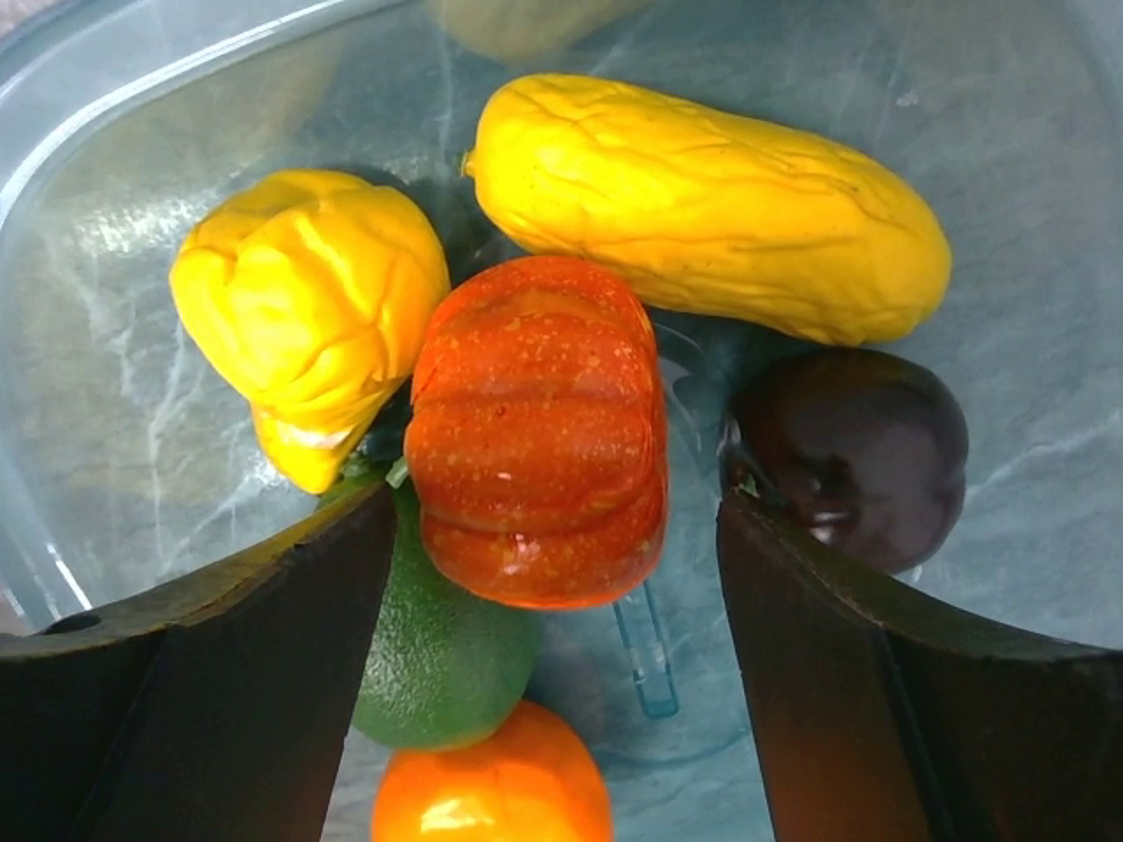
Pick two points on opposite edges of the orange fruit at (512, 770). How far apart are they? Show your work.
True size ≈ 6.9 cm
Opposite edges: (386, 770), (597, 770)
Size in pixels = 597 - 386 = 211 px
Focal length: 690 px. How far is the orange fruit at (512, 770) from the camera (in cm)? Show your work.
Depth = focal length * true size / size in pixels = 690 * 6.9 / 211 = 22.6 cm
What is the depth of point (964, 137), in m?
0.189
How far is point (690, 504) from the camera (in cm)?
23.0
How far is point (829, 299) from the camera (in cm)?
16.4
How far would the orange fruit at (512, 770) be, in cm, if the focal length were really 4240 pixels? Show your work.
Depth = focal length * true size / size in pixels = 4240 * 6.9 / 211 = 138.7 cm
